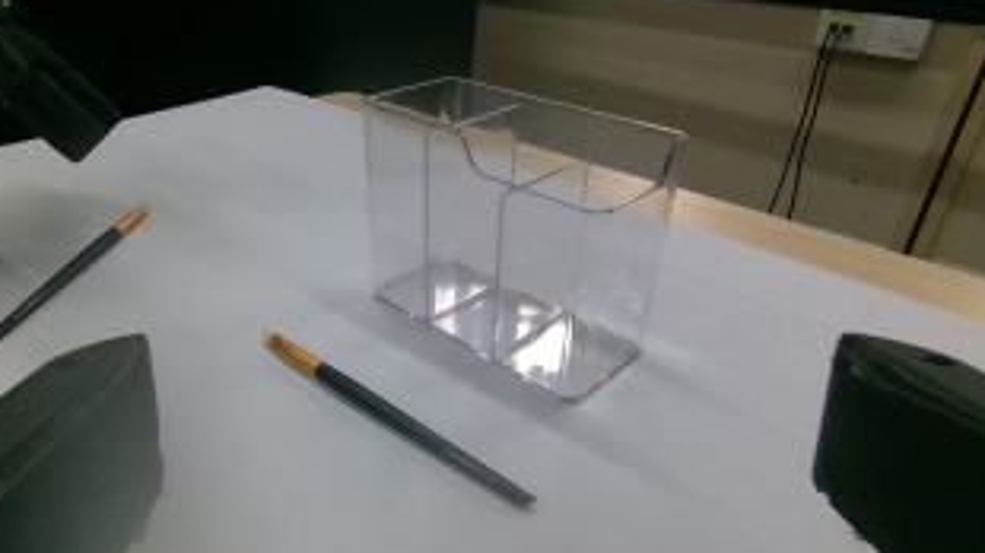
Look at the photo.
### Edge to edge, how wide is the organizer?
13.1 cm

